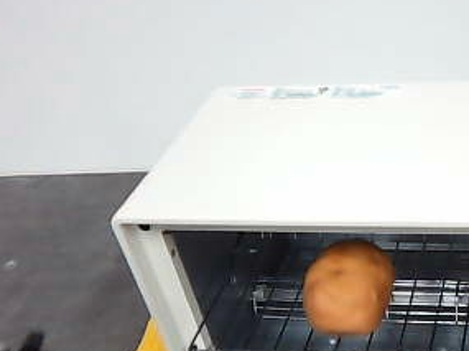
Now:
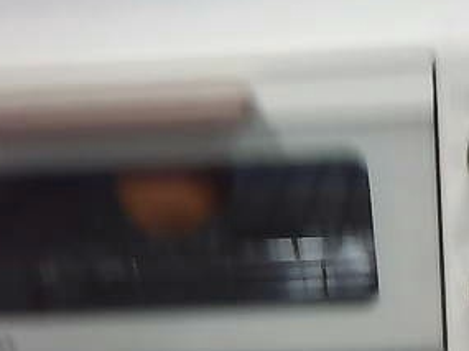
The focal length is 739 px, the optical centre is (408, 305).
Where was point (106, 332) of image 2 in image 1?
out of view
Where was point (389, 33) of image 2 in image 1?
out of view
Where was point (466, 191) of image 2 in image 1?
out of view
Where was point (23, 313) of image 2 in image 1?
out of view
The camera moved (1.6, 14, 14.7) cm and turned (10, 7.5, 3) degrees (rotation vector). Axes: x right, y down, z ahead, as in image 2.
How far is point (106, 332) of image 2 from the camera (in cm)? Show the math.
In image 1: out of view, so can't triangulate
Depth ≈ 40.1 cm
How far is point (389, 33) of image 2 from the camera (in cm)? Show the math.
In image 1: out of view, so can't triangulate
Depth ≈ 34.4 cm
